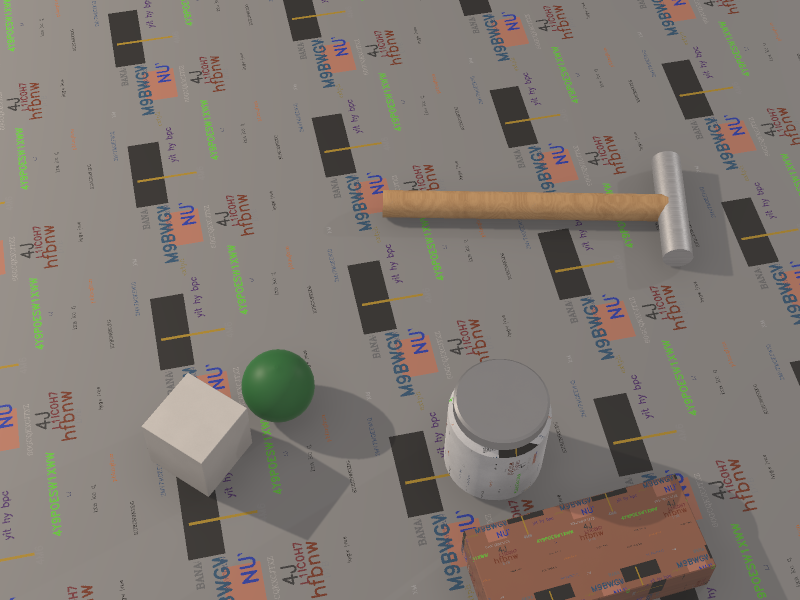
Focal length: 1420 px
> How far back from the lens is the box at [593, 548], in m? Roughly is fine. Just the number.
1.07
> Estimate depth: the cube at [197, 434]. I need it in m. Roughly is fine. Just the number.
1.09
> The cube at [197, 434] from the hammer at [566, 206], distance, in m? Roughly is fine. Just the number.
0.40
